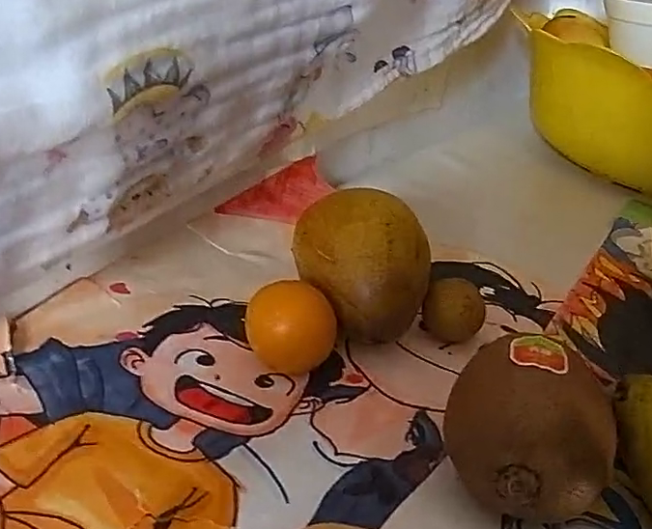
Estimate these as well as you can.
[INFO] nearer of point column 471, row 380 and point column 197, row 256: Point column 471, row 380
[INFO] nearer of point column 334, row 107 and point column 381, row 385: Point column 381, row 385
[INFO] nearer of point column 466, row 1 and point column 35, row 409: Point column 35, row 409
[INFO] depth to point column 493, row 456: 19.1 cm
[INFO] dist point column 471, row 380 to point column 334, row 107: 17.8 cm
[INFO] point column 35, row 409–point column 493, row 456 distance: 14.6 cm
